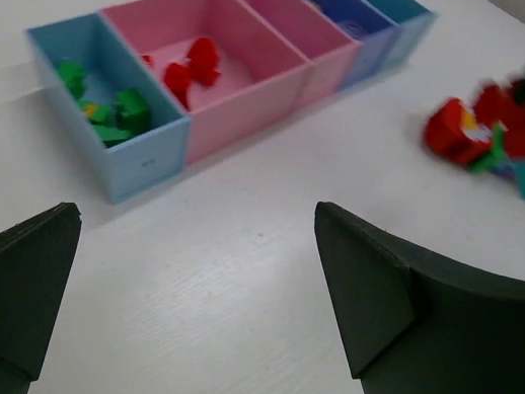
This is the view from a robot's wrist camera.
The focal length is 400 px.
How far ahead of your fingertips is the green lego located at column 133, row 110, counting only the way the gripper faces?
190mm.
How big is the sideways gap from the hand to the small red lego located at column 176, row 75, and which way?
29mm left.
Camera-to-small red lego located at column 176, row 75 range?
429mm.
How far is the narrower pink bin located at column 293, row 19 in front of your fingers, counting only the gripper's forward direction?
357mm.
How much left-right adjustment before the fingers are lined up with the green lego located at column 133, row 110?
64mm left.
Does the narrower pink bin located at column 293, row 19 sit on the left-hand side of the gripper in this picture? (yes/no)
No.
